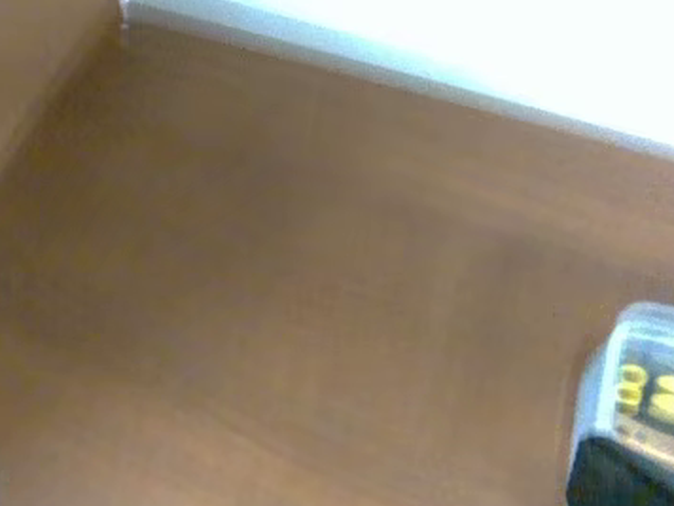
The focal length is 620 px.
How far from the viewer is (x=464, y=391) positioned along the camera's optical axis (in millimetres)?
513

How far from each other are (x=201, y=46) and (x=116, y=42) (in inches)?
4.02

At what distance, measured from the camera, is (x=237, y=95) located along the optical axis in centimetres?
65.3

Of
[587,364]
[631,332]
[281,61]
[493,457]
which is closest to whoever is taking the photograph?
[631,332]

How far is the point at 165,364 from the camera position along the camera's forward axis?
20.55 inches

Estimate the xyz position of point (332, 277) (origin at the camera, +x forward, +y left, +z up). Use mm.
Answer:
(559, 5, -22)

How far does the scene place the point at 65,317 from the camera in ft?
1.776

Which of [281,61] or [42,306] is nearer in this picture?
[42,306]

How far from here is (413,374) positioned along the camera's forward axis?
52.0 cm

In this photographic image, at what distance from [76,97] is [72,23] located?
82 millimetres

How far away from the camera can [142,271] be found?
1.840 feet

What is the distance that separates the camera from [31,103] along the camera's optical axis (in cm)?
63.5

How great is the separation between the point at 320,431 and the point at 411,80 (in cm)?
37.5

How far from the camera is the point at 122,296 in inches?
21.65

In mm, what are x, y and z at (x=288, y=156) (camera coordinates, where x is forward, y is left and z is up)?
(618, 50, 97)

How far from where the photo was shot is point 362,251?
570 mm

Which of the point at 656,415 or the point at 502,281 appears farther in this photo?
the point at 502,281

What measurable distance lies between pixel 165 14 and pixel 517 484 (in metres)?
0.614

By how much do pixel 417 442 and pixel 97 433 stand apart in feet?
0.861

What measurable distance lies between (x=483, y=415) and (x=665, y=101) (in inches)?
13.25

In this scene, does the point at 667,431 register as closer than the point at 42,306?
Yes

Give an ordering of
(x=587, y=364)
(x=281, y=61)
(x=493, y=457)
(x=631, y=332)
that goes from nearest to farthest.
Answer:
(x=631, y=332) → (x=493, y=457) → (x=587, y=364) → (x=281, y=61)

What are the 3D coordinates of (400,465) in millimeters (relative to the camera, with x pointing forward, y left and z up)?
(487, -49, -166)
